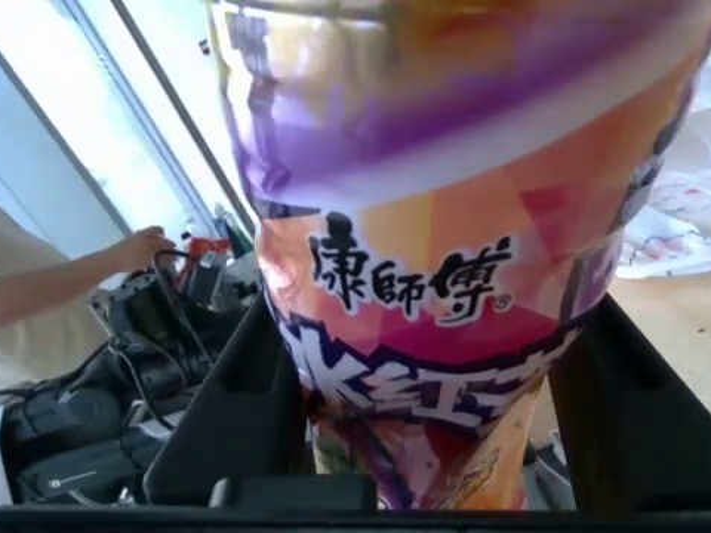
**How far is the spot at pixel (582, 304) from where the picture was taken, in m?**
Around 0.072 metres.

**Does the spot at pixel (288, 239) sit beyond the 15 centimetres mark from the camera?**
no

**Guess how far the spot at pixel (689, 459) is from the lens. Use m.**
0.067 metres, roughly.

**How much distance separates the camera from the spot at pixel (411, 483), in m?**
It's roughly 0.093 metres from the lens.

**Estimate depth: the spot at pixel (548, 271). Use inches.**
2.5 inches or so.

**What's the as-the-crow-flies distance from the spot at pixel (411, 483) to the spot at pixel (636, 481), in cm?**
Just about 4.1 centimetres.

